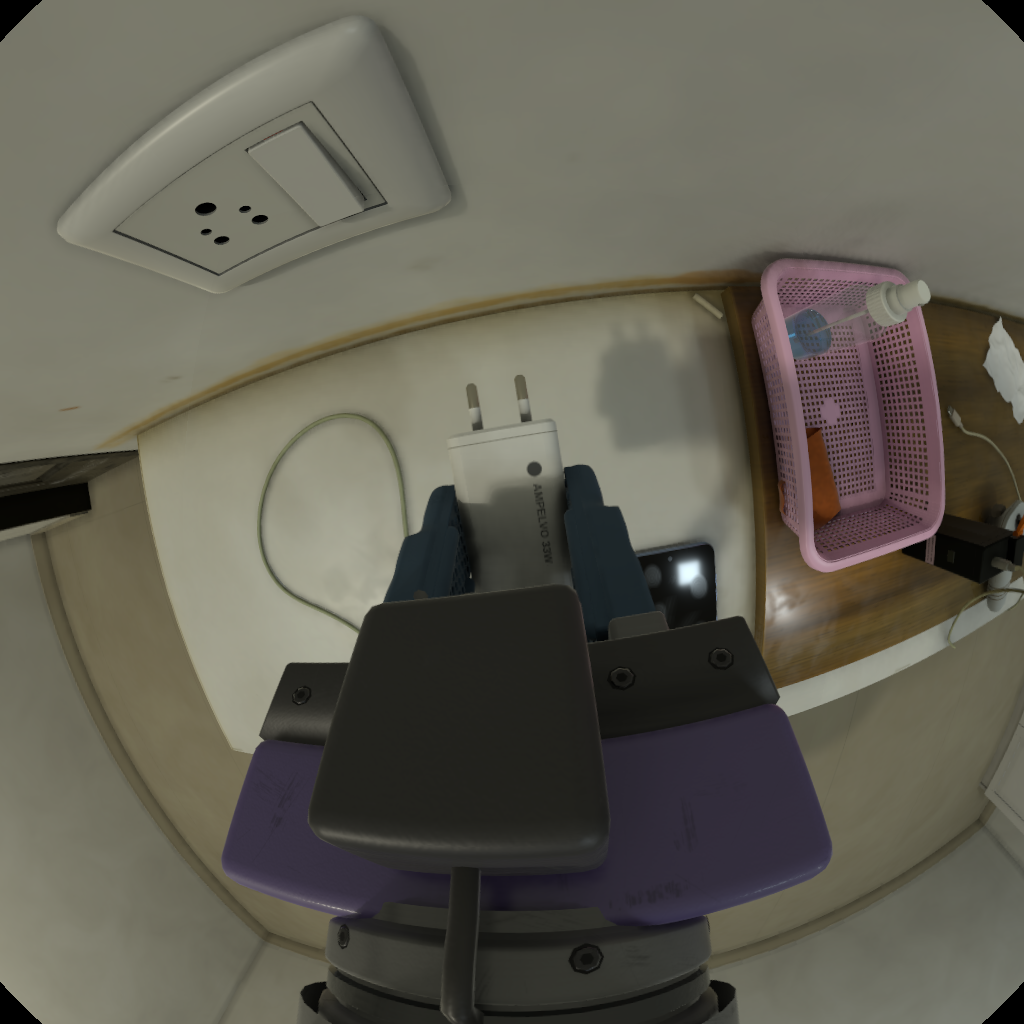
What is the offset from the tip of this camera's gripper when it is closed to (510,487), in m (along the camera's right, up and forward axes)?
(-0.002, 0.006, -0.019)

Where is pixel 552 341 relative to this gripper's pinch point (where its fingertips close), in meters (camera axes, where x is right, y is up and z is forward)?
(0.028, 0.123, 0.131)

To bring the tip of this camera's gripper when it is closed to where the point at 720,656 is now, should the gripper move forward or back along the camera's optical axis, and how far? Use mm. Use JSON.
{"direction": "back", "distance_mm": 96}

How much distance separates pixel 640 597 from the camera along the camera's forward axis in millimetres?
91

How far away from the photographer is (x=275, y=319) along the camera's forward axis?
20.5 centimetres

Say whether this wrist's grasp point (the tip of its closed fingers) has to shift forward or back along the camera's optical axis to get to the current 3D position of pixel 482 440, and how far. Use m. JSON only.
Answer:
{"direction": "back", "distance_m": 0.021}

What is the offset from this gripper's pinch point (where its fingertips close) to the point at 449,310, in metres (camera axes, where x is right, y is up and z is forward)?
(-0.045, 0.139, 0.110)

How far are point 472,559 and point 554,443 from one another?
49mm

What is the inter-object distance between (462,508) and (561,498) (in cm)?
3.4

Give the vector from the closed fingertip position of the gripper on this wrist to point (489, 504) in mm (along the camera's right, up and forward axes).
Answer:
(-9, 0, -18)

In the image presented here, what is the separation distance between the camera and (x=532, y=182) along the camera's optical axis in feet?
0.42

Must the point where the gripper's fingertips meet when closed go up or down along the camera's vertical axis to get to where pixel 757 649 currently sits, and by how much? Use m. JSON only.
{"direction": "down", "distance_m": 0.026}

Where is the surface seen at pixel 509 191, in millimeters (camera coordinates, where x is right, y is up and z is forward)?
(-1, 128, 134)

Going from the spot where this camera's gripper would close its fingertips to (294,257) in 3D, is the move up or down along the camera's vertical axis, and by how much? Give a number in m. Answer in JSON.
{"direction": "up", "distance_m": 0.102}

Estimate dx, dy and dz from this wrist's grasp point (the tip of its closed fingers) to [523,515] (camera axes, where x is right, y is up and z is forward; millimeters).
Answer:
(2, -3, -18)

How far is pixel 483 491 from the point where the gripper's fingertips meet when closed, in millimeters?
22

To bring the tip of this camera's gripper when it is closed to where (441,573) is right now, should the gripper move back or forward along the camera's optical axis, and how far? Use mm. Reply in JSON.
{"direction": "back", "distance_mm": 46}

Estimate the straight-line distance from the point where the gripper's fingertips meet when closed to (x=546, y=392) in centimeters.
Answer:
16.3

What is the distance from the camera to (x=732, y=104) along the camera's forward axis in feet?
0.25

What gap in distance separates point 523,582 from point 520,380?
72 millimetres
